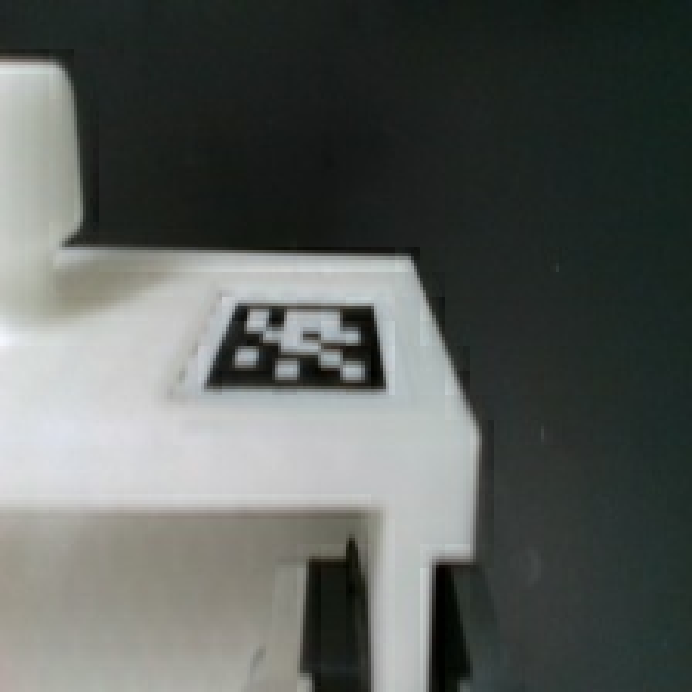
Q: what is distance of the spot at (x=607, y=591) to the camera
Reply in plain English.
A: 5.9 inches, roughly.
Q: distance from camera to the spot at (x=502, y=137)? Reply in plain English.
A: Approximately 5.0 inches.
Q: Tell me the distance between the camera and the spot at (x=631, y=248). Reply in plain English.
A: About 5.2 inches from the camera.
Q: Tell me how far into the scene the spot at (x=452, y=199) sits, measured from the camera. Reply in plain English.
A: It's roughly 5.2 inches from the lens.
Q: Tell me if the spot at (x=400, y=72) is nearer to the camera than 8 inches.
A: Yes.
